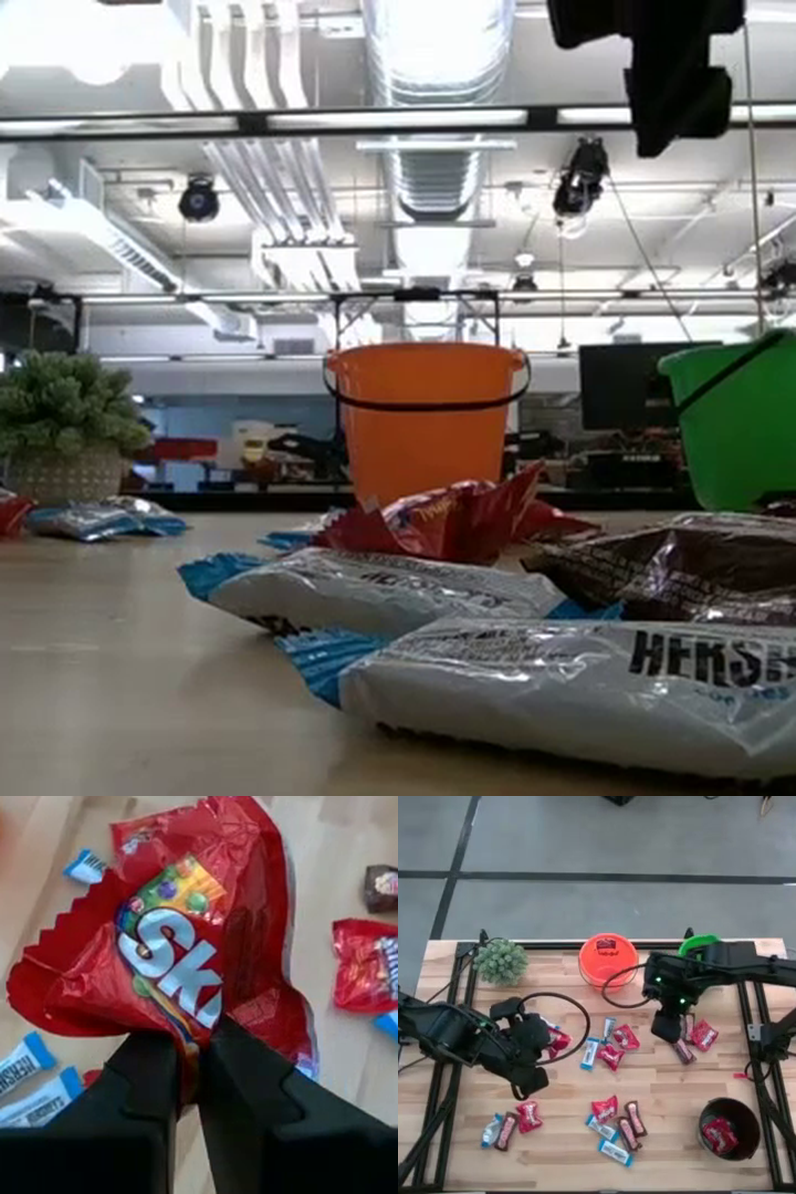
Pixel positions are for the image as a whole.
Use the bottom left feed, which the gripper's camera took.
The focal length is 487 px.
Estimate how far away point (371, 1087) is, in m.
0.365
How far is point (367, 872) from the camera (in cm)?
40.5
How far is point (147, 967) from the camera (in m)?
0.093
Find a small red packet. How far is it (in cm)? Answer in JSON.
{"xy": [375, 963], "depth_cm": 37.2}
